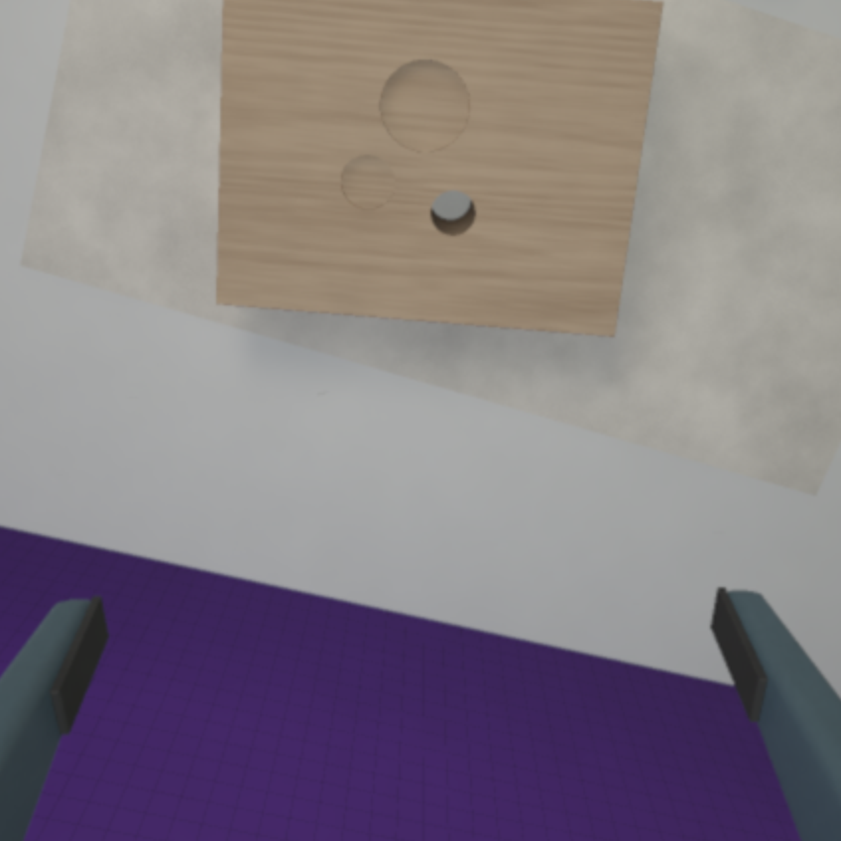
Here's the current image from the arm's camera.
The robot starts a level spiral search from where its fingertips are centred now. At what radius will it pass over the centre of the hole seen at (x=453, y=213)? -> 16 mm.
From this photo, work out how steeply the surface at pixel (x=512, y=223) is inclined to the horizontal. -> 0 deg.
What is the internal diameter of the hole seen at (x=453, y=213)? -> 20 mm.
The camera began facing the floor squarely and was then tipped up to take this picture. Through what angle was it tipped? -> 21 deg.
